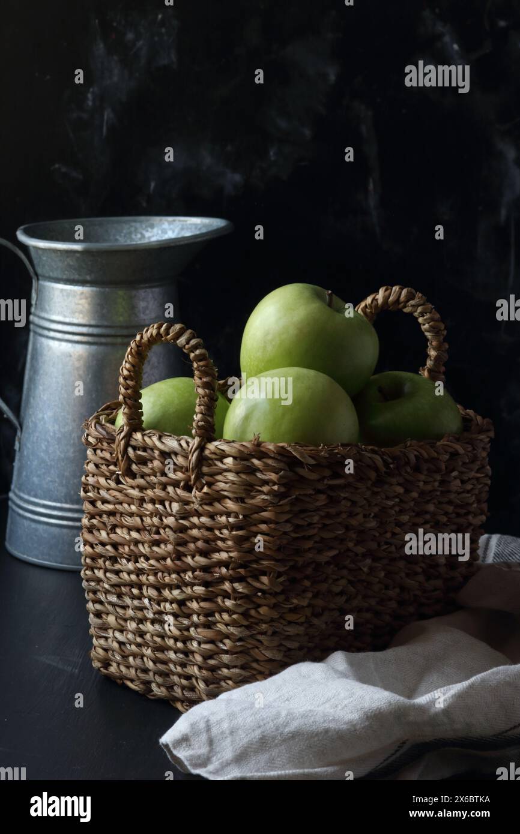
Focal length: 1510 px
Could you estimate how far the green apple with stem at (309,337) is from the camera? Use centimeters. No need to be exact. 89
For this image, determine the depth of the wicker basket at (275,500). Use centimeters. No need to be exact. 83
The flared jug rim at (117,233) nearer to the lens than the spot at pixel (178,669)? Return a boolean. false
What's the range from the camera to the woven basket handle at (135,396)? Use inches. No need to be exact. 35
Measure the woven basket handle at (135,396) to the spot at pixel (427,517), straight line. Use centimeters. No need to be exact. 19
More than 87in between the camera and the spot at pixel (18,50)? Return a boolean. false
